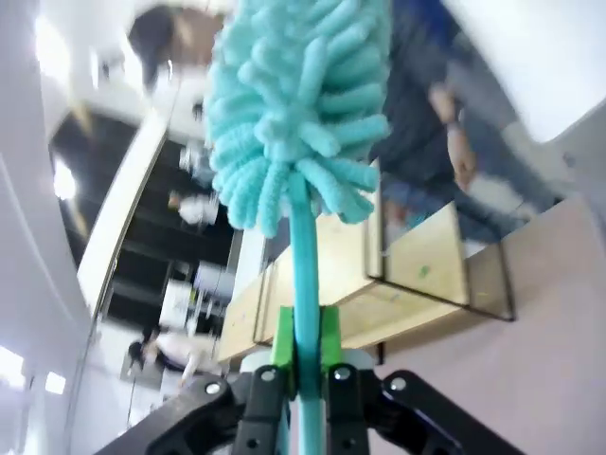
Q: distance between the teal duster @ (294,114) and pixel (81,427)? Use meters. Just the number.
6.48
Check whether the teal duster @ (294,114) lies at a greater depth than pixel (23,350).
No.
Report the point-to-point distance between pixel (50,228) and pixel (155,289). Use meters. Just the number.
3.16
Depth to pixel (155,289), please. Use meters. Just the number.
5.68
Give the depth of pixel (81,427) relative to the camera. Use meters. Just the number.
4.27
